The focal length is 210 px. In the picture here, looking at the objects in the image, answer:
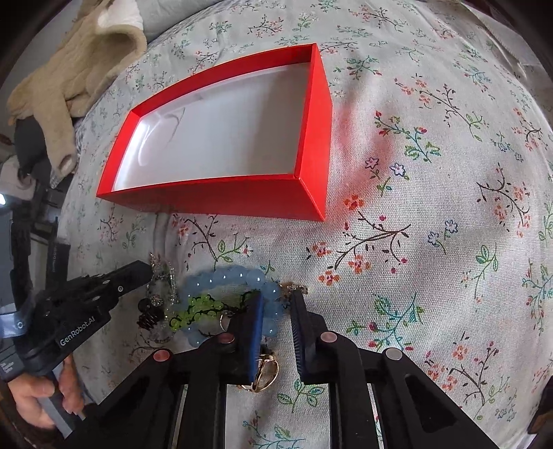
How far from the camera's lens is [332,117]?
128 millimetres

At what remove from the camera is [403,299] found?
97 millimetres

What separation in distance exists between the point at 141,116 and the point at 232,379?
0.223 meters

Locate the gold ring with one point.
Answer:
(266,374)

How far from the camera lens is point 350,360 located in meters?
0.064

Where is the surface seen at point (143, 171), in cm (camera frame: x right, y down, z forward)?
(-10.8, -5.8, 14.0)

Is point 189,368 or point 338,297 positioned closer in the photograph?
point 189,368

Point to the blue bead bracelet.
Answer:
(221, 276)

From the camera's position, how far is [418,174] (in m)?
0.102

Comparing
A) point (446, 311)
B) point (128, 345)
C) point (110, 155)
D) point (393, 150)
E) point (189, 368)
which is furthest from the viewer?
point (128, 345)

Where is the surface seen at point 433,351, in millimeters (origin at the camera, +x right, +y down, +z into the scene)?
(88, 61, 85)

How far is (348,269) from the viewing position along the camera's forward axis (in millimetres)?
110

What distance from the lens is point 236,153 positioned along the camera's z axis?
0.103m

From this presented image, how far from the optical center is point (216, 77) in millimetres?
110

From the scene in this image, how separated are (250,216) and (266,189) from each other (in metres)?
0.053

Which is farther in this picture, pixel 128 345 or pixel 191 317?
pixel 128 345

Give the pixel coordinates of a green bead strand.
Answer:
(198, 307)

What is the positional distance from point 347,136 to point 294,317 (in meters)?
0.115

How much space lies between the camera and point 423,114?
0.104 metres

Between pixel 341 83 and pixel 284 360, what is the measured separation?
20.2 centimetres
